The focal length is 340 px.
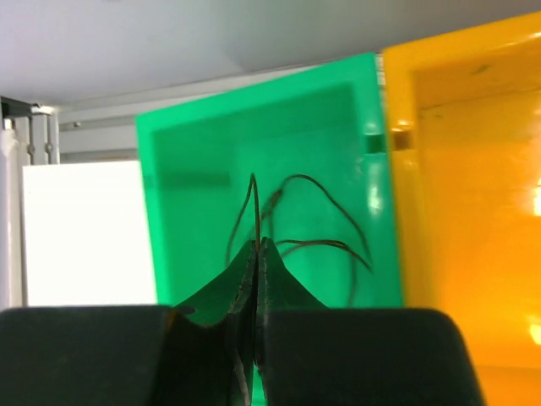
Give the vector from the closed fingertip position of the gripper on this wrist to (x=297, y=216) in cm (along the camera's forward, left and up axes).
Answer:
(7.0, -2.2, 1.2)

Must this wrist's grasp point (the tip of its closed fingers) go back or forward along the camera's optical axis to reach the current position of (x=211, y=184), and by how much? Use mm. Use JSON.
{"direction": "forward", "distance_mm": 51}

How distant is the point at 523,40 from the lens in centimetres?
10.9

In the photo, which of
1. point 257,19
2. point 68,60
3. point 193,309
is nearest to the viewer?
point 193,309

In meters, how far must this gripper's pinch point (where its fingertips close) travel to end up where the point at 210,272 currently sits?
0.057

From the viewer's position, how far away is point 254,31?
0.212 metres

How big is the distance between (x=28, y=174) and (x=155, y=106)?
0.534 feet

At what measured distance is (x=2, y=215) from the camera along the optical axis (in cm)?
35.9

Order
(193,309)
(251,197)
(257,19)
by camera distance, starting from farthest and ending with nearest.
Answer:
1. (251,197)
2. (257,19)
3. (193,309)

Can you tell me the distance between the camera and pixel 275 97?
14.3 centimetres

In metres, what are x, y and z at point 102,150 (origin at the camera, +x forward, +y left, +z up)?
(0.311, 0.159, 0.052)

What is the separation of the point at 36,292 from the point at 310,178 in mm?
315

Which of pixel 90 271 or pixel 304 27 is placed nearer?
pixel 304 27

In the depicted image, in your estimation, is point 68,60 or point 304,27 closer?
point 304,27

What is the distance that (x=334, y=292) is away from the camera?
21.3 cm

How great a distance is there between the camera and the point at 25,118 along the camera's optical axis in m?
0.355

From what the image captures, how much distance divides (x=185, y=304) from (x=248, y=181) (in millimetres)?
154

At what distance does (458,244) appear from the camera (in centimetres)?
18.5

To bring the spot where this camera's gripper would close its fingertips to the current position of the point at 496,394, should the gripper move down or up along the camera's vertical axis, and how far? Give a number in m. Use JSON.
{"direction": "down", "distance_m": 0.076}

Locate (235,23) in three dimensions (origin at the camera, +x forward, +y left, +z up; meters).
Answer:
(0.202, 0.022, 0.111)

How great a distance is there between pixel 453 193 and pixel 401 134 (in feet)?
0.274

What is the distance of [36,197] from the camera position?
333 mm

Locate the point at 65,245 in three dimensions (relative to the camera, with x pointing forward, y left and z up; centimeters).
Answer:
(31.9, 19.9, -3.9)

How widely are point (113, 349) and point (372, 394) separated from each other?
0.024m

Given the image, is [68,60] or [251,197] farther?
[68,60]

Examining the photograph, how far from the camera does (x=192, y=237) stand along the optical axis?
18.4 cm

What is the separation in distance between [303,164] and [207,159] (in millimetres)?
61
